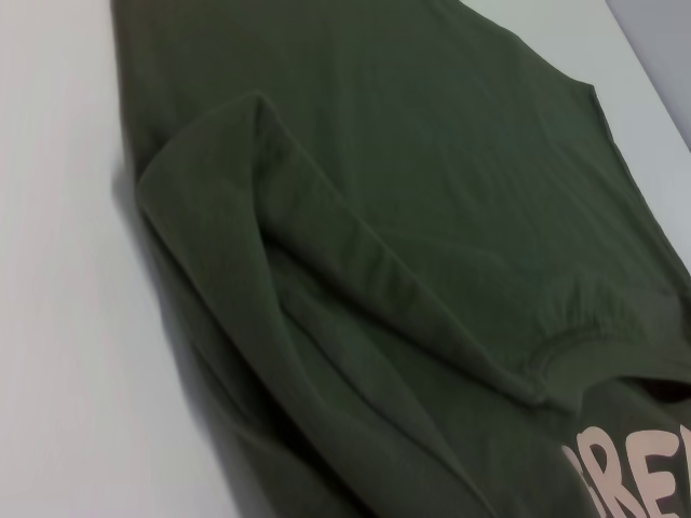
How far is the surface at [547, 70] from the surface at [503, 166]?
about 9.5in
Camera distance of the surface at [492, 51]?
about 21.5in
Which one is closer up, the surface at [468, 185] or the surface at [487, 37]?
the surface at [468, 185]
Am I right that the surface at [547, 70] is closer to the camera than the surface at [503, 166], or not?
nope
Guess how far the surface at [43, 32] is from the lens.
about 9.1in
